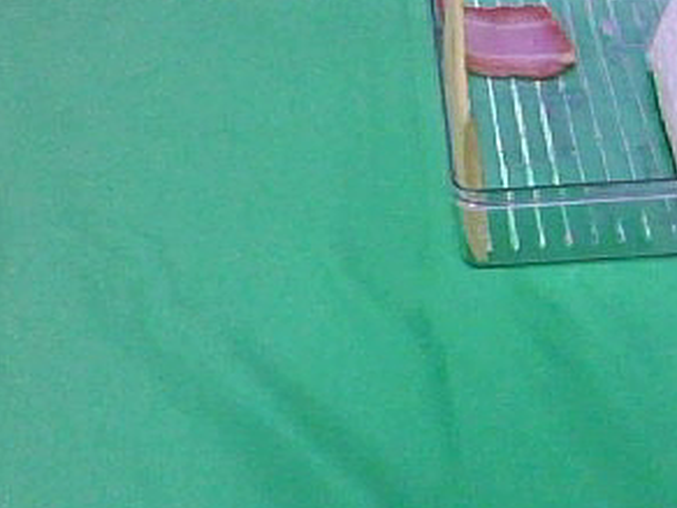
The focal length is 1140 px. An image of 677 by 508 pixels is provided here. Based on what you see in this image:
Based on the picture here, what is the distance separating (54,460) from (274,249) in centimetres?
11.8

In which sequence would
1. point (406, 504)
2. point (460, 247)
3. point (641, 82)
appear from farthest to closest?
point (641, 82) > point (460, 247) > point (406, 504)

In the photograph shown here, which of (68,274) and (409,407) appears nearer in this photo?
(409,407)

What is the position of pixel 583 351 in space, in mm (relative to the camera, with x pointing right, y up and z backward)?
(93, -37, -427)

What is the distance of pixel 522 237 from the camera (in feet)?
1.493

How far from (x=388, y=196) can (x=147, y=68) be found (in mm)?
138

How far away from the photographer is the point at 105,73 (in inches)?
21.33

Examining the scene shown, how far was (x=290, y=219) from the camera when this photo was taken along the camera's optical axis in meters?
0.479

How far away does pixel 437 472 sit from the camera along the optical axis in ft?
1.309

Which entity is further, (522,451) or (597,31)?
(597,31)

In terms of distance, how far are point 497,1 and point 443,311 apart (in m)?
0.192

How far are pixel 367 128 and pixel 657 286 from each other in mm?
148

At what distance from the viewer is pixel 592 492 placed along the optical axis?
1.280 ft

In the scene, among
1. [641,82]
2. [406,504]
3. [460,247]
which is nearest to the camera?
[406,504]

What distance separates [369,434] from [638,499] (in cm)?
9.7

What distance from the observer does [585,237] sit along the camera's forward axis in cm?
45.4

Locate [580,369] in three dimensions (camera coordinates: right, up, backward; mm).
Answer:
(91, -44, -422)

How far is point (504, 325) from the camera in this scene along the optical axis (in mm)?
437

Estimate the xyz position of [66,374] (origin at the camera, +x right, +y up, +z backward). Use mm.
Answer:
(-100, -45, -436)

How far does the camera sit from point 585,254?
0.455m

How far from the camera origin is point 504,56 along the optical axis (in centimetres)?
53.1

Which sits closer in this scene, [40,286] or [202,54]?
[40,286]
